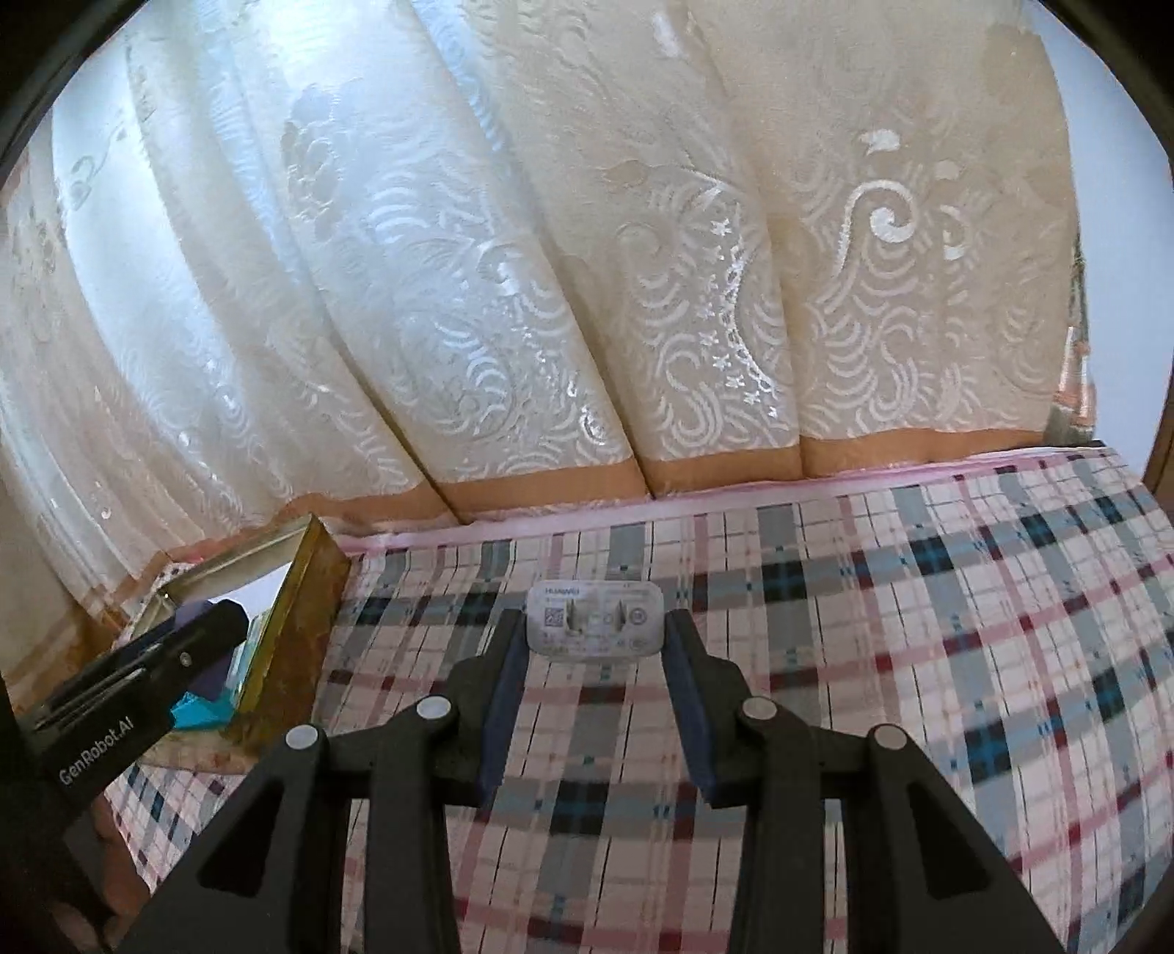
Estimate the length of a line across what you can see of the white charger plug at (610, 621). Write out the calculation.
Physical span ~ 3.5 cm
Edge pixels: (527, 621), (664, 621)
Span in pixels = 664 - 527 = 137 px
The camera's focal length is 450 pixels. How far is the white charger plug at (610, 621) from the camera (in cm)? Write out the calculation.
Depth = focal length * physical span / span in pixels = 450 * 3.5 / 137 = 11.5 cm
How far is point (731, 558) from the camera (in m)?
0.228
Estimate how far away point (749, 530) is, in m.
0.238
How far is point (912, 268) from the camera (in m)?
0.152
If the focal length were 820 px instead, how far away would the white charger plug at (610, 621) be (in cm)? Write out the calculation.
Depth = focal length * physical span / span in pixels = 820 * 3.5 / 137 = 20.9 cm
